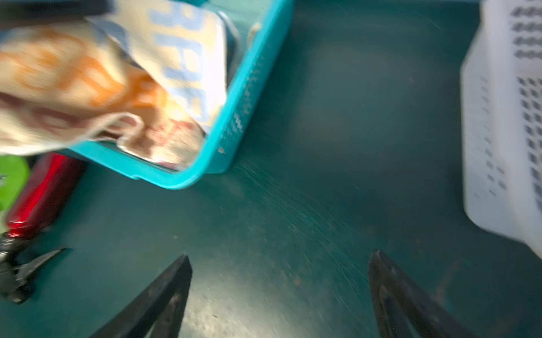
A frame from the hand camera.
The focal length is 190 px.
further back: the surface at <268, 296> or the surface at <376, 48> = the surface at <376, 48>
camera-nearest of the surface at <455, 45> and the surface at <66, 93> = the surface at <66, 93>
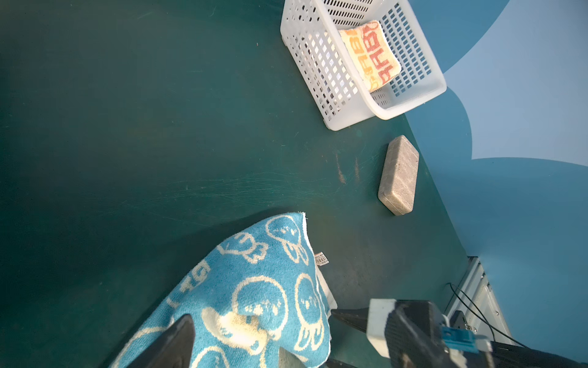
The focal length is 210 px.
further back: the surface at <71, 45> or the surface at <264, 91> = the surface at <264, 91>
camera-nearest of the surface at <440, 235> and the surface at <258, 26> = the surface at <258, 26>
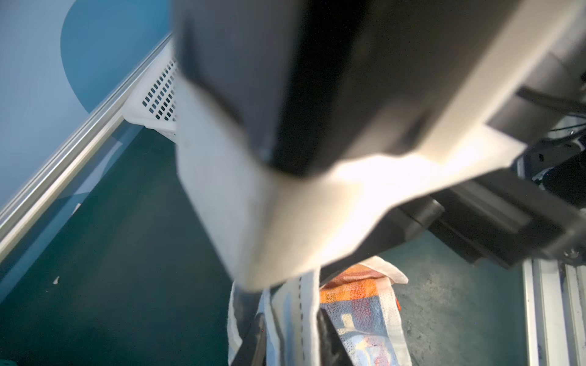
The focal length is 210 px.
further back: the surface at <469, 351> or the surface at <116, 98> = the surface at <116, 98>
camera-nearest of the surface at <421, 306> and the surface at <177, 231> = the surface at <421, 306>
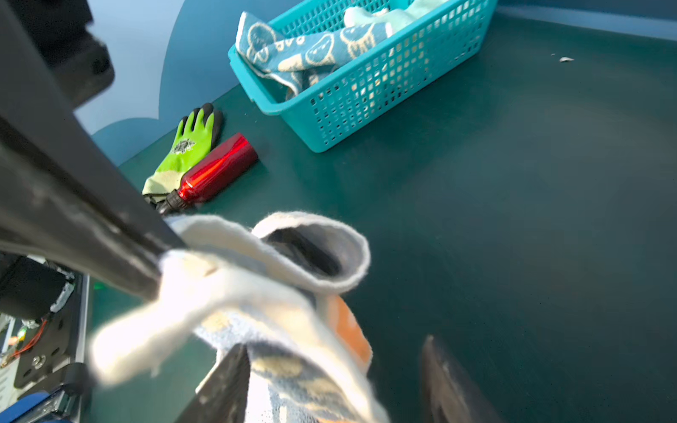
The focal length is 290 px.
further back: the surface at <431, 1> or the surface at <194, 374> = the surface at <431, 1>
camera-nearest of the surface at <534, 203> and the surface at <660, 328> = the surface at <660, 328>
